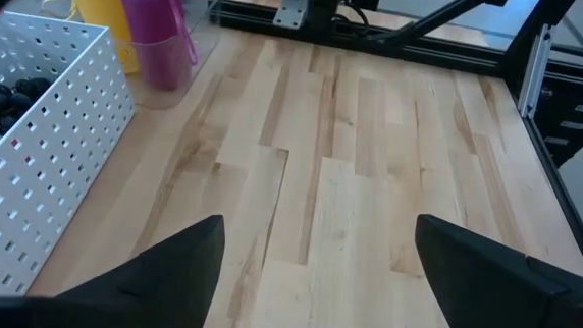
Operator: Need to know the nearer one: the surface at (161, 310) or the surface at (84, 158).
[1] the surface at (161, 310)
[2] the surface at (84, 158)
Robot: [1] the surface at (161, 310)
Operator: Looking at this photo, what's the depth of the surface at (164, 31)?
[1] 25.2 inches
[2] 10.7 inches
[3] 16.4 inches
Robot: [3] 16.4 inches
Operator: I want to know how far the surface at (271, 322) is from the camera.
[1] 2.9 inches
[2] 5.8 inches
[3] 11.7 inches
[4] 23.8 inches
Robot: [3] 11.7 inches
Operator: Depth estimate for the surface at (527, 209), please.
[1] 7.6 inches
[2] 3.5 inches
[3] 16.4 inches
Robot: [3] 16.4 inches
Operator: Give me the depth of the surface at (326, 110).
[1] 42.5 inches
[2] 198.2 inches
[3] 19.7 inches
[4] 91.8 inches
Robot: [3] 19.7 inches
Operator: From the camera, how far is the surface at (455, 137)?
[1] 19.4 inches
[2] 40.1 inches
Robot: [1] 19.4 inches
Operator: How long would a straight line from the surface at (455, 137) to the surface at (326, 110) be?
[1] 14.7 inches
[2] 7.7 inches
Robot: [2] 7.7 inches
